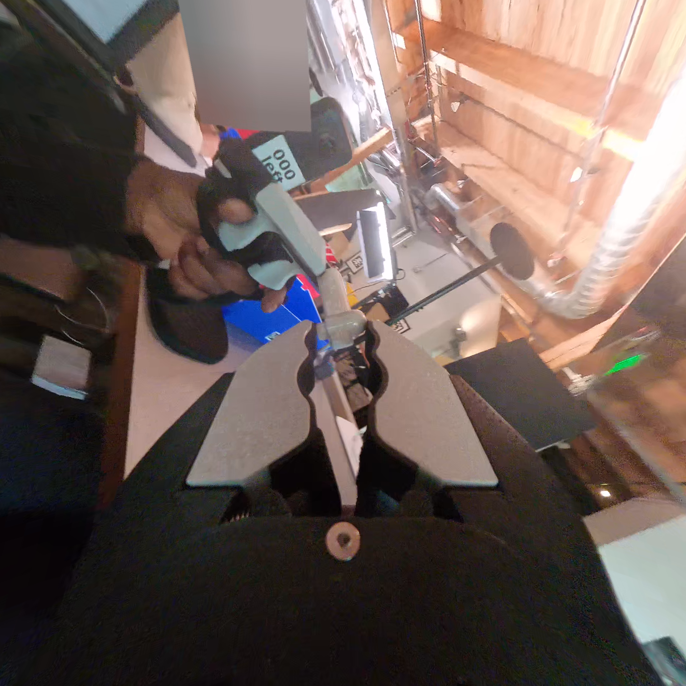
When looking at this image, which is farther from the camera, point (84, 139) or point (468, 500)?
point (84, 139)

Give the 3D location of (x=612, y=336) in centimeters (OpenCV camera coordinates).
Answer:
(215.0, -5.3, 229.8)

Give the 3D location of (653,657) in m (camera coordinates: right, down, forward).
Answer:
(3.245, 3.286, 3.010)

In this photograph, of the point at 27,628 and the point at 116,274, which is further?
the point at 116,274

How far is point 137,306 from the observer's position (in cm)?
35.4

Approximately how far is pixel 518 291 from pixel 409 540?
578.5 cm

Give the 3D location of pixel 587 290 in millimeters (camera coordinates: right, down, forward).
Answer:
(2177, -469, 2561)

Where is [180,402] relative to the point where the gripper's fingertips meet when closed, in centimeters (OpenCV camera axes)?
(-19.2, 7.9, 19.5)

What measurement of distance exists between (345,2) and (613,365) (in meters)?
6.43

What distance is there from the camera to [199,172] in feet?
2.83

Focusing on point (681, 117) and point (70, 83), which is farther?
point (681, 117)

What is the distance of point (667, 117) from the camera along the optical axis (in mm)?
1412

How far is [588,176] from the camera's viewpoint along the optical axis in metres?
2.90

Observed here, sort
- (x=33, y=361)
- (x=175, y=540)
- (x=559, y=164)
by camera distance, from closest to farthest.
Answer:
(x=175, y=540) < (x=33, y=361) < (x=559, y=164)

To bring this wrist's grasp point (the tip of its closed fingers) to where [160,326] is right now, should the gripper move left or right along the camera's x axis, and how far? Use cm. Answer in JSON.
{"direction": "left", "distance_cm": 22.7}

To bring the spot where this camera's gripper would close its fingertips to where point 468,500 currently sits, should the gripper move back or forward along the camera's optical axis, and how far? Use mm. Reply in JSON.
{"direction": "back", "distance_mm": 84}

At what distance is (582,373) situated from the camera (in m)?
3.62

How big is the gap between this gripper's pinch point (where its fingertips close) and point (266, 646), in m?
0.12

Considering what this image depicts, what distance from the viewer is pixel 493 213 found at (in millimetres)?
3999

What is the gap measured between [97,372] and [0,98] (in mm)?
764

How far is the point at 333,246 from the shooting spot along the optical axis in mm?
3348

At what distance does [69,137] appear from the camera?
0.694 feet

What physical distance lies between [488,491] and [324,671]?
0.04 meters

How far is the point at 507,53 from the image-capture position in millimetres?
2903

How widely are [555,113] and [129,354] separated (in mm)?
3522

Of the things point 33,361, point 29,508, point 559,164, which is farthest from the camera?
point 559,164

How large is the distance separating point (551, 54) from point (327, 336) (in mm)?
4069
